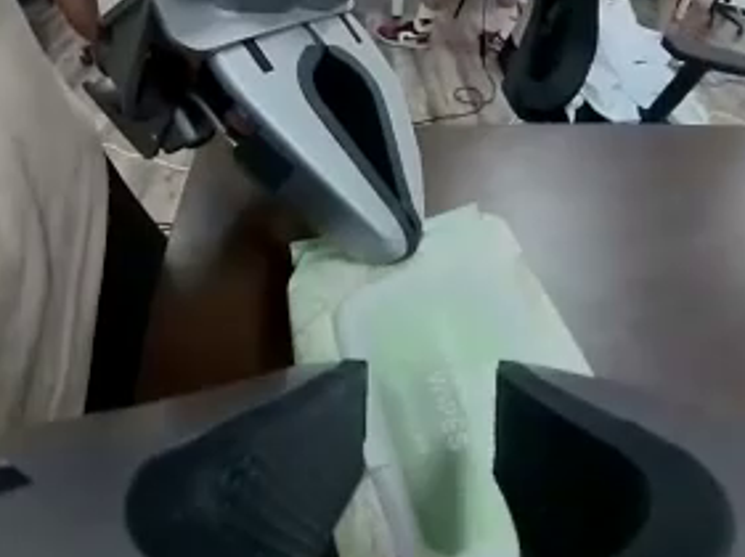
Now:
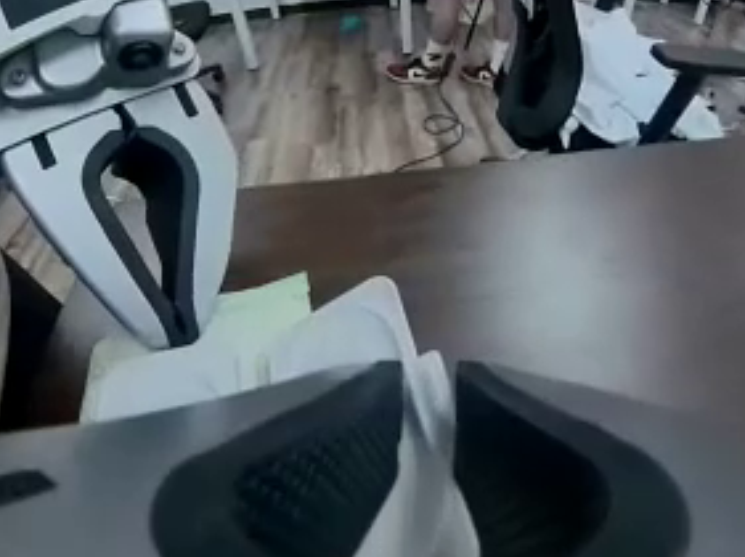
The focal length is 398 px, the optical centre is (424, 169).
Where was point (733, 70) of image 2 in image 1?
[732, 68]
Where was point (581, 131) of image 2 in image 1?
[586, 108]
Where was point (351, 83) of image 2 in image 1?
hidden
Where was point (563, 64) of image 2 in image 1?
[577, 43]
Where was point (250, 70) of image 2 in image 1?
hidden
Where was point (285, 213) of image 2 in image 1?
hidden
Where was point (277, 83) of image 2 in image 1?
hidden
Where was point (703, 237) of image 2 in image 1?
out of view
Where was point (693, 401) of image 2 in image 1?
out of view
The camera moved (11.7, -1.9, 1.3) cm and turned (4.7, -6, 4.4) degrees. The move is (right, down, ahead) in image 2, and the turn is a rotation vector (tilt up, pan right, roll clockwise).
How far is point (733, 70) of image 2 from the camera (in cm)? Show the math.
Same point in image 1: (732, 68)
Lens distortion: too large to triangulate
Depth ≈ 64.9 cm
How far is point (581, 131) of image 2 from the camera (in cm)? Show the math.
Same point in image 1: (586, 108)
Lens distortion: small
With the camera's turn undone = (586, 108) rotated by (-4.7, 6, -4.4) degrees = (631, 125)
Parallax in x = 631 − 581 = 50 px
Pixels from centre = 631 − 424 = 207 px
Depth = (focal length × move right − pixels from centre × move ahead) ÷ parallax = (398 × 11.7 − 207 × 1.3) ÷ 50 = (4656.6 − 269.1) ÷ 50 = 4387.5 ÷ 50 = 87.8 cm
